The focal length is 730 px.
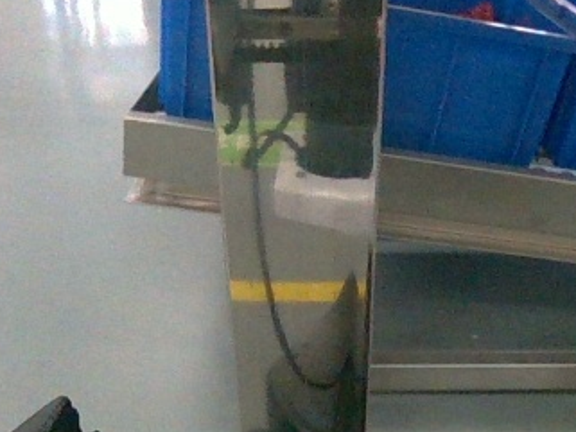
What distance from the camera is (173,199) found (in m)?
0.855

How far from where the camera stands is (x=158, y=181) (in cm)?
83.9

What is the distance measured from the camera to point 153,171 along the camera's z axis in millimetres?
825

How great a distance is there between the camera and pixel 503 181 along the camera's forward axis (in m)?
0.817

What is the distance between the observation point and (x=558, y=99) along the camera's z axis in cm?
86.6

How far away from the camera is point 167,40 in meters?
0.823

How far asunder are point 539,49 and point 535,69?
22 millimetres

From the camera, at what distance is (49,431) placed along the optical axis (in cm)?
8.8

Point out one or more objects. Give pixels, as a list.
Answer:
- upright steel post (289,269)

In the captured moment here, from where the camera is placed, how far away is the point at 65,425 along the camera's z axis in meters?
0.092

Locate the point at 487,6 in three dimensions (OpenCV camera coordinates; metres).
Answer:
(0.290, -0.306, 1.062)

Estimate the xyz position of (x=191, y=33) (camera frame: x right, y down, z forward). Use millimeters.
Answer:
(-103, -196, 798)

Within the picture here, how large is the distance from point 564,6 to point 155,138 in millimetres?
521
